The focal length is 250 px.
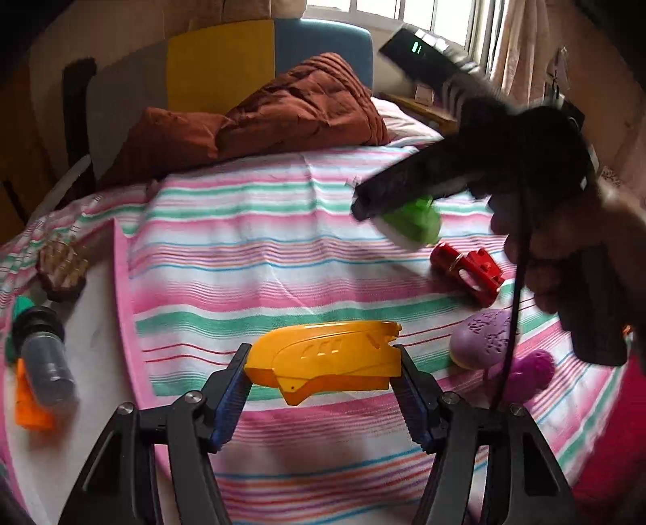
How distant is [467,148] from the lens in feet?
0.247

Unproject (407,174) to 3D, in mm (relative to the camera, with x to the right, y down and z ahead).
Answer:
(41, -51, 105)

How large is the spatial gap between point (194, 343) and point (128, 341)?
44 mm

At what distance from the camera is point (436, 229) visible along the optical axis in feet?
0.592

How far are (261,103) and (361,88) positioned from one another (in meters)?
0.212

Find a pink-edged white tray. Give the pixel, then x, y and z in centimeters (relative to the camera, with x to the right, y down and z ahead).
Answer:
[121,303], at (-13.2, 1.4, 12.6)

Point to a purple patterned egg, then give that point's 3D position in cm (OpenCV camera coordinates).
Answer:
(482, 339), at (10.7, 3.8, 13.6)

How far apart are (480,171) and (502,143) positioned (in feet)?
0.054

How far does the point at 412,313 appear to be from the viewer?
0.178m

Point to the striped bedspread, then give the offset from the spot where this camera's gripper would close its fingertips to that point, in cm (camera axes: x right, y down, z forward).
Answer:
(242, 250), offset (-6.6, -6.2, 7.3)

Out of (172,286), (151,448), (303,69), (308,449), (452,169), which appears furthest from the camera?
(303,69)

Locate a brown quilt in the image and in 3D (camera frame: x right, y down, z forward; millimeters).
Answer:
[262,121], at (-84, -231, 295)

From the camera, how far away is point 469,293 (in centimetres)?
19.3

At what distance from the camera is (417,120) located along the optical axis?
780mm

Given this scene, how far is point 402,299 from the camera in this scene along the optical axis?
18.7cm

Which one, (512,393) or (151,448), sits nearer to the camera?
(151,448)

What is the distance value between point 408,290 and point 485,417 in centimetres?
13.7

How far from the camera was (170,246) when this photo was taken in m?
0.192

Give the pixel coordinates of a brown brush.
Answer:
[60,266]

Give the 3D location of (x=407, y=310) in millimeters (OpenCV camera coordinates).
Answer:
(66, 22, 179)

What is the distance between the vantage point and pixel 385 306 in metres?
0.180

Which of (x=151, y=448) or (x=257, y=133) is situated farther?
(x=257, y=133)

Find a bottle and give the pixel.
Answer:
(45, 355)
